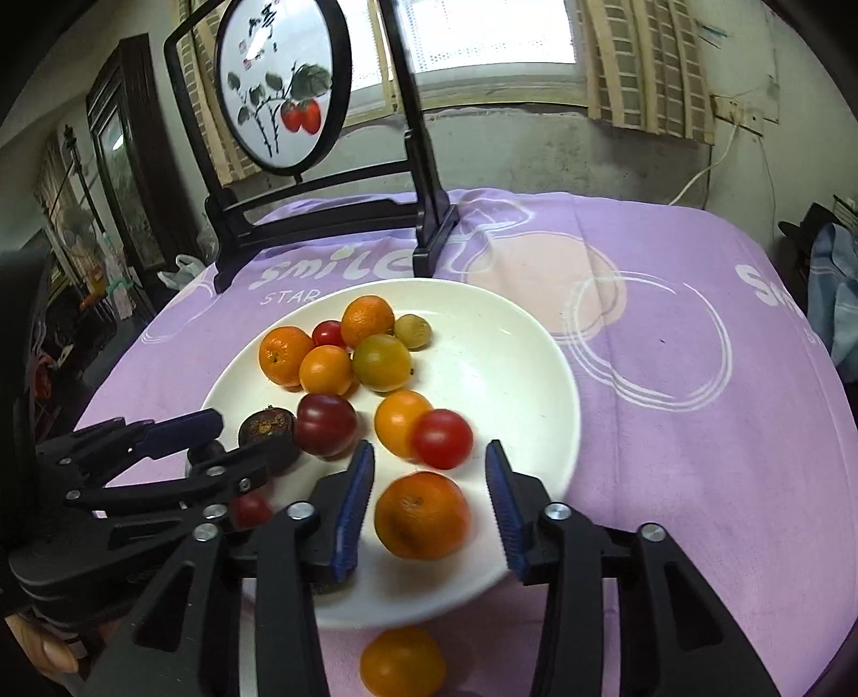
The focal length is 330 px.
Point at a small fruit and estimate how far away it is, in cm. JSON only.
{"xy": [421, 514], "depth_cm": 12.7}
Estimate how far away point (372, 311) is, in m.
0.229
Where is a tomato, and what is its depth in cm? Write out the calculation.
Position in the image: (442, 436)
Edges: (413, 428), (471, 449)
Size in pixels = √((471 − 413)² + (449 − 428)²) = 62 px
Actual size ≈ 3.0 cm
Distance = focal length × actual size ÷ size in pixels = 330 × 3.0 ÷ 62 = 16.0 cm
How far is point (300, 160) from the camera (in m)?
0.320
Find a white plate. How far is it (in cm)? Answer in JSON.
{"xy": [493, 366], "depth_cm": 21.9}
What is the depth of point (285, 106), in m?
0.266
